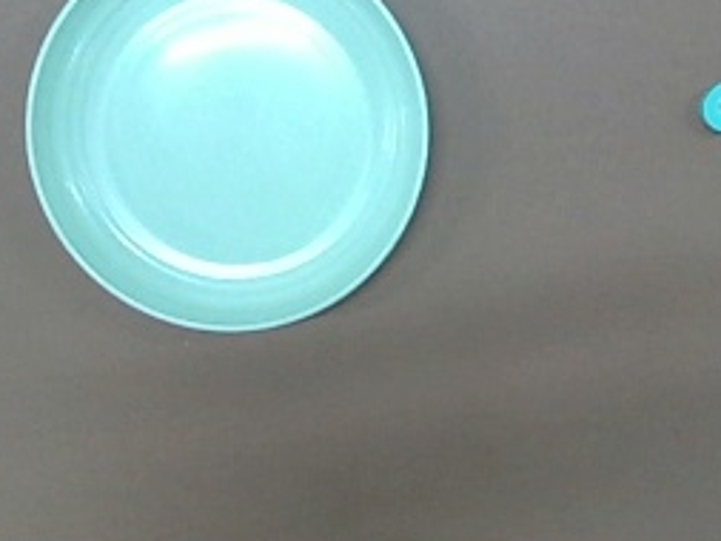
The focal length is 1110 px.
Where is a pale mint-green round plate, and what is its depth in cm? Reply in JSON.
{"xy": [229, 101], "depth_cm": 55.6}
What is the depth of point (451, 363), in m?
0.574
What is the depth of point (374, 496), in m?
0.582
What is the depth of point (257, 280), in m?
0.560
